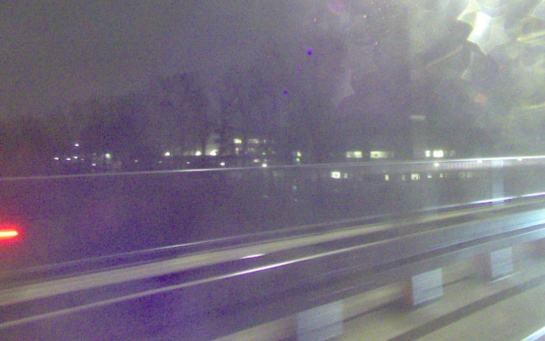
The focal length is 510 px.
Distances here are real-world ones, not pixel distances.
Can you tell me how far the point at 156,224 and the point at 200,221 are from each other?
5815mm

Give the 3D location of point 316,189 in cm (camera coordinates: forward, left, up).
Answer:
(740, -63, -25)

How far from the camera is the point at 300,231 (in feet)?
197

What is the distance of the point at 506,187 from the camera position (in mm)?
10992

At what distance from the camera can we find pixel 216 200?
6166 mm

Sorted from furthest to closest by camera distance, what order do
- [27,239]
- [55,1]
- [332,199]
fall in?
[27,239]
[332,199]
[55,1]

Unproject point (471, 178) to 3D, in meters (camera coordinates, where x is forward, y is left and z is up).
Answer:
(10.13, -3.91, -0.14)

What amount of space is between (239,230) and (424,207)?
52.4 meters

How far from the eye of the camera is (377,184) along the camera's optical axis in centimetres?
823

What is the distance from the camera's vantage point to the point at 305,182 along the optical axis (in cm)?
733

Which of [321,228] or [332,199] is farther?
[321,228]

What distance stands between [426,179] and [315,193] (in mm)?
2827

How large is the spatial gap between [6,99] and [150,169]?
225 centimetres

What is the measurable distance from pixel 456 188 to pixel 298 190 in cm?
403

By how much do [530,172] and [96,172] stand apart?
10.0 m

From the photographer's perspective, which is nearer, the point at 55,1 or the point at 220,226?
the point at 55,1

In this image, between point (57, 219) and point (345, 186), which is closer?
point (345, 186)

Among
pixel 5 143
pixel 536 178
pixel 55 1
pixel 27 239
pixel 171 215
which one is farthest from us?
pixel 171 215

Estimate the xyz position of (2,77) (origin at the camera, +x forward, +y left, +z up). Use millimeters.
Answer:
(3518, 1923, 636)

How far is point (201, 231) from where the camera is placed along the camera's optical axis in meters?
61.6

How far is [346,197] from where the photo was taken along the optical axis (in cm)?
788

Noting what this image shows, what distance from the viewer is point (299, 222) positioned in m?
70.2

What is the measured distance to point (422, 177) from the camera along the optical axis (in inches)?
375
